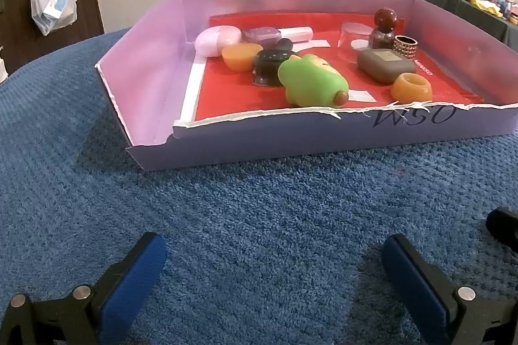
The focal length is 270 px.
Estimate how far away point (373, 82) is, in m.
0.217
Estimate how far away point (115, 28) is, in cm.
110.9
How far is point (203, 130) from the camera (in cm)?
11.4
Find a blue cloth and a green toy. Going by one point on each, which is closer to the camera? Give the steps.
Blue cloth: pixel (273, 319), depth ≈ 8.8 cm
Green toy: pixel (311, 82), depth ≈ 15.1 cm
Compare the depths: 8.8 < 15.1
Closer to the camera: blue cloth
